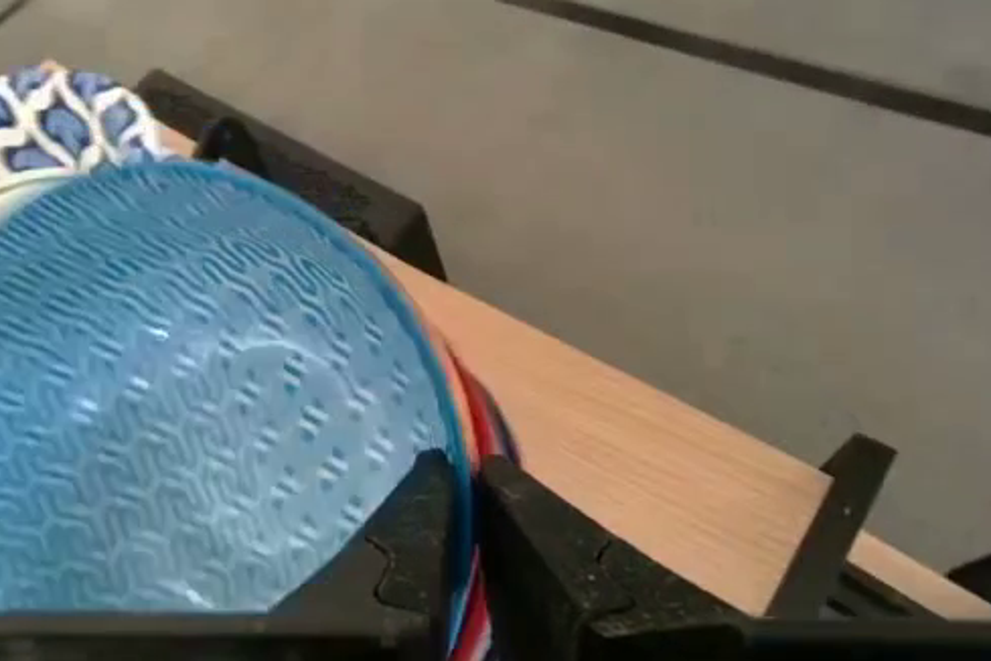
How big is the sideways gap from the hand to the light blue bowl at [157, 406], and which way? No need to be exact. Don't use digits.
Three inches left
